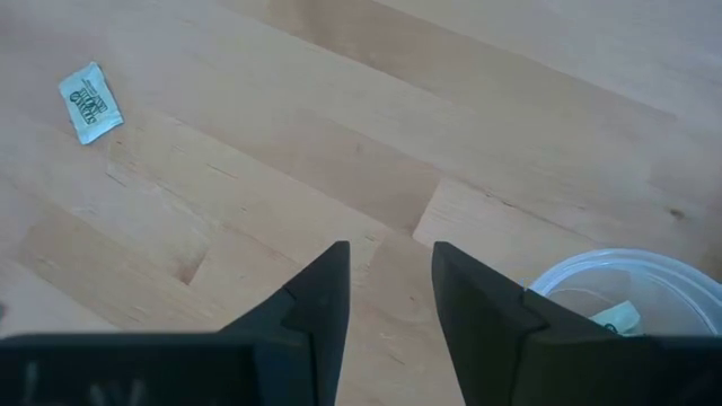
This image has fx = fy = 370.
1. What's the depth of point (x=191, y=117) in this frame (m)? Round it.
The depth is 0.26 m.
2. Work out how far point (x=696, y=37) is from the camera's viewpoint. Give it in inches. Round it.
Looks like 9 in.
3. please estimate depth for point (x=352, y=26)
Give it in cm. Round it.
That's 26 cm.
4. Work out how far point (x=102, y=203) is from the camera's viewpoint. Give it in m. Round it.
0.26 m.
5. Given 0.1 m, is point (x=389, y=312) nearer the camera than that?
No.
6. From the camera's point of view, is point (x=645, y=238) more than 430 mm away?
No.
